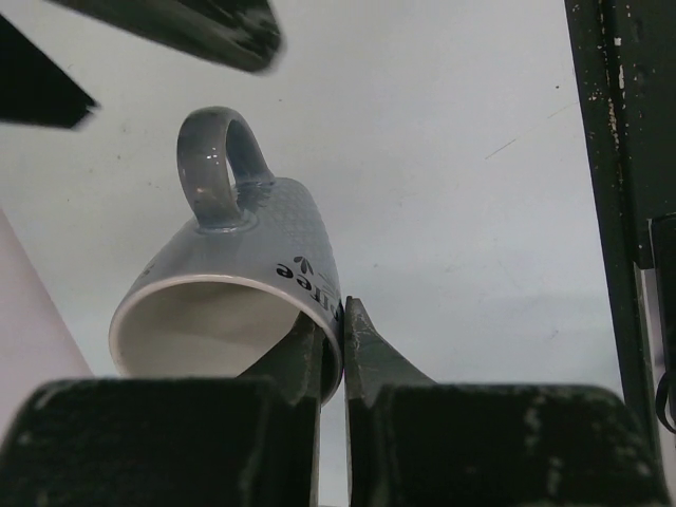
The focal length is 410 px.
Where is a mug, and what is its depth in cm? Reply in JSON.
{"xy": [174, 326], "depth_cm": 14.5}
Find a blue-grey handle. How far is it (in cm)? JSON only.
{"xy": [214, 136], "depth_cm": 11.1}
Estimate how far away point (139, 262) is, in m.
0.514
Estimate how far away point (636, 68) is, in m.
0.285
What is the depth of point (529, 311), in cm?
37.4
